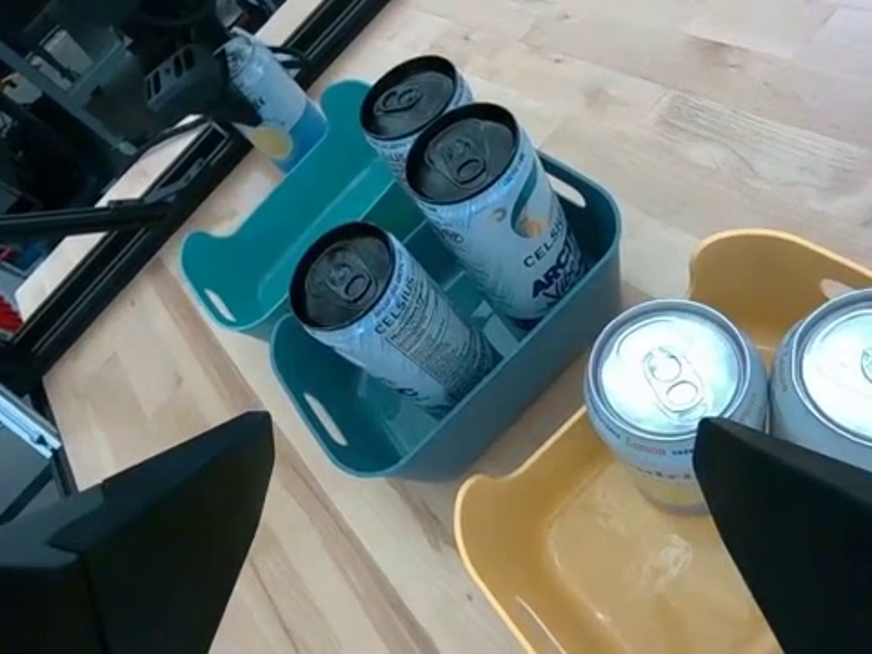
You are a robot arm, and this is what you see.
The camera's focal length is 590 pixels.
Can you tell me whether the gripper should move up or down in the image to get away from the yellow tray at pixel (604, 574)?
up
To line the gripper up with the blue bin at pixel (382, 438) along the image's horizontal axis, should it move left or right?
left
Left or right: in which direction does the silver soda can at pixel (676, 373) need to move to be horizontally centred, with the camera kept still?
left
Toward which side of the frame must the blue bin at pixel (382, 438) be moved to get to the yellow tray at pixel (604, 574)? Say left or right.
right
